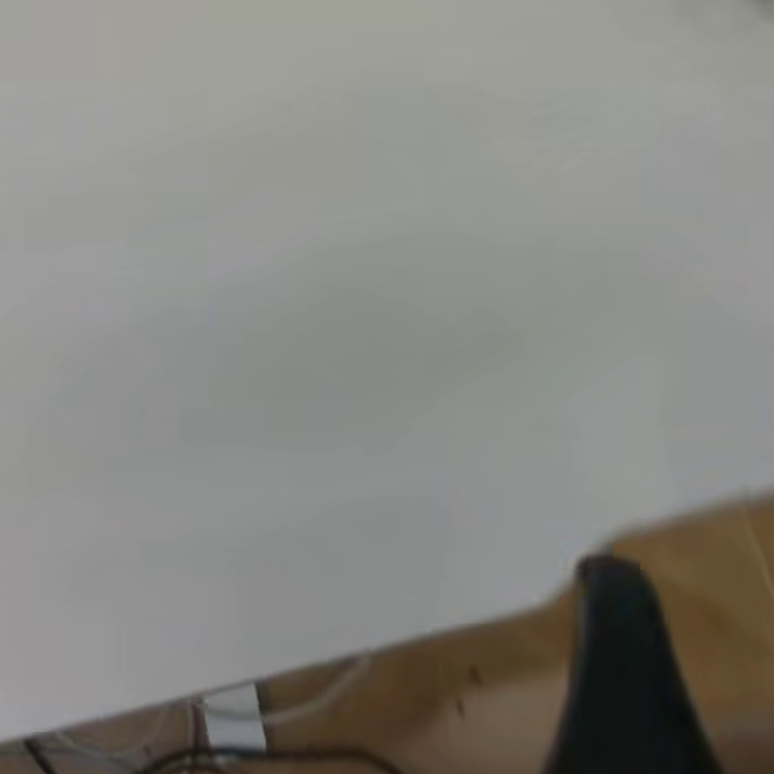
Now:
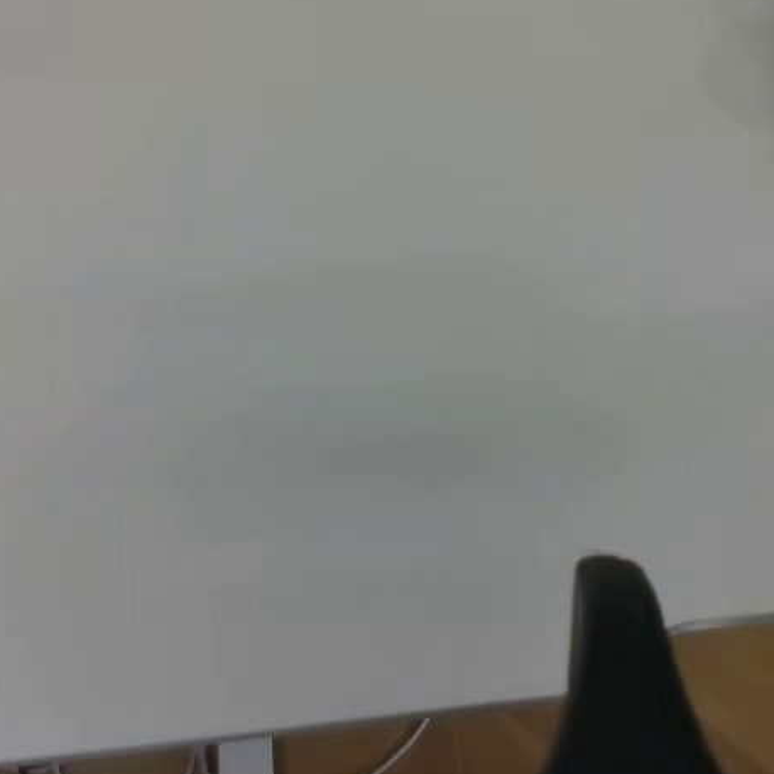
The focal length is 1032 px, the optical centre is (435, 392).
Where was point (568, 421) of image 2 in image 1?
[498, 331]
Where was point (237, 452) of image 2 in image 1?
[158, 404]
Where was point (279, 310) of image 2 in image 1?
[182, 247]
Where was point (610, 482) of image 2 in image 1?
[547, 389]
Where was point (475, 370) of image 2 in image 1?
[397, 289]
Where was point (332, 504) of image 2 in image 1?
[264, 447]
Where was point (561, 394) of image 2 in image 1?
[488, 304]
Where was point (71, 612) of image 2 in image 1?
[8, 592]
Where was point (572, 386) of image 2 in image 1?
[498, 294]
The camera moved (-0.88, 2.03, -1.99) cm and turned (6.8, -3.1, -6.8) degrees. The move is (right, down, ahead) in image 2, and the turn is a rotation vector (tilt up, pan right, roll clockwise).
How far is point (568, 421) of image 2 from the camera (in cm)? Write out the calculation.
Same point in image 1: (498, 331)
Lens distortion: small
Without the rotation = (498, 331) rotated by (-6.8, 3.1, 6.8) degrees = (554, 465)
Parallax in y = 465 − 421 = 44 px
Pixels from centre = 465 − 392 = 73 px
Depth = (focal length × move down − pixels from centre × move ahead) / parallax = (1032 × 2.03 − 73 × (-1.99)) / 44 = (2094.96 − (-145.27)) / 44 = 2240.23 / 44 = 50.9 cm
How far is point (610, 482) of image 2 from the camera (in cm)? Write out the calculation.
Same point in image 1: (547, 389)
Lens distortion: small
Without the rotation = (547, 389) rotated by (-6.8, 3.1, 6.8) degrees = (597, 529)
Parallax in y = 529 − 482 = 47 px
Pixels from centre = 529 − 392 = 137 px
Depth = (focal length × move down − pixels from centre × move ahead) / parallax = (1032 × 2.03 − 137 × (-1.99)) / 47 = (2094.96 − (-272.63)) / 47 = 2367.59 / 47 = 50.4 cm
